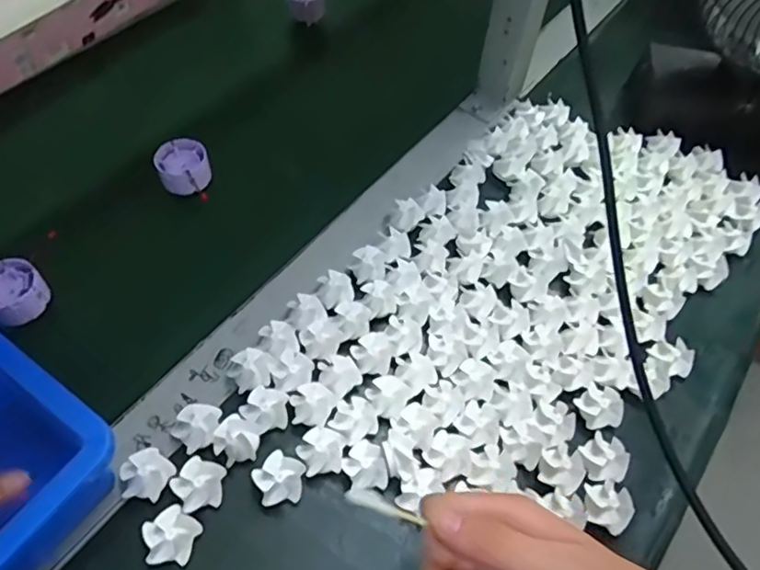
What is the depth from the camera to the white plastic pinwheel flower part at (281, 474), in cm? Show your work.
Edge pixels: (277, 449), (277, 504)
Actual size across the view ≈ 3.8 cm
Size in the image = 504 − 449 = 55 px
Focal length ≈ 580 px
Distance = focal length × actual size / size in the image = 580 × 3.8 / 55 = 40.1 cm
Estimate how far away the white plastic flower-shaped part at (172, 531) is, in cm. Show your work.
Edge pixels: (178, 504), (178, 564)
Actual size across the view ≈ 3.8 cm
Size in the image = 564 − 504 = 60 px
Distance = focal length × actual size / size in the image = 580 × 3.8 / 60 = 36.7 cm
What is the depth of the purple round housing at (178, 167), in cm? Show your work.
Edge pixels: (154, 167), (210, 167)
Actual size across the view ≈ 5.2 cm
Size in the image = 210 − 154 = 56 px
Distance = focal length × actual size / size in the image = 580 × 5.2 / 56 = 53.9 cm
